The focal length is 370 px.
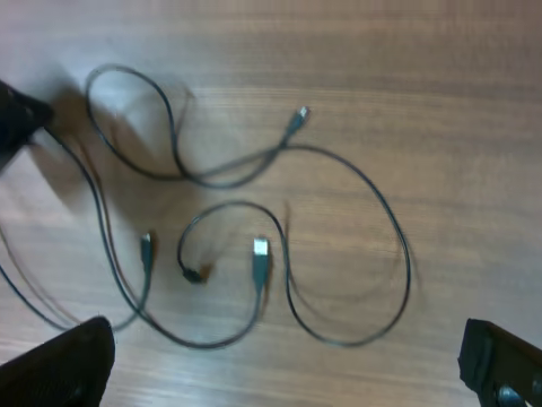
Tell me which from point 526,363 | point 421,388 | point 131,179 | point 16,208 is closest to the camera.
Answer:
point 526,363

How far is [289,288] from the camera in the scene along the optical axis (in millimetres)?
363

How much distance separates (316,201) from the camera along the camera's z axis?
1.157 feet

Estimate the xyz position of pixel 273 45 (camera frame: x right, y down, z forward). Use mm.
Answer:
(3, -152, 353)

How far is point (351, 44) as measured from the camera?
0.338 meters

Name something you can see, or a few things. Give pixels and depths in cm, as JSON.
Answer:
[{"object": "flat silver plug", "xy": [260, 250], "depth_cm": 36.3}, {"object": "tiny plug", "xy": [198, 271], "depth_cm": 38.2}, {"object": "lone plug", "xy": [299, 115], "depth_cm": 35.0}, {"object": "slimmer plug", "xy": [147, 249], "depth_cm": 38.7}]

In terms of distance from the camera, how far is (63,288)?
0.415 m

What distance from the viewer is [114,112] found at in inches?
15.39

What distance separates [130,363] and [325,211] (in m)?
0.268

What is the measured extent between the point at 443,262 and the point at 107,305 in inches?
13.72

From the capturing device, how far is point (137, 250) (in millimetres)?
394

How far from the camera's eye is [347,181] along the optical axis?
1.133 feet

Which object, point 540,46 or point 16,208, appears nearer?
point 540,46

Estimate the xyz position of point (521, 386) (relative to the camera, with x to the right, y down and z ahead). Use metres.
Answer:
(0.051, 0.037, 0.071)

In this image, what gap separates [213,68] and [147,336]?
0.942 feet

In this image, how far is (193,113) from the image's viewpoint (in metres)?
0.373

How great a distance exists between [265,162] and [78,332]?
11.36 inches

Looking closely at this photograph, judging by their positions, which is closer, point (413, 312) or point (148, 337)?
point (413, 312)
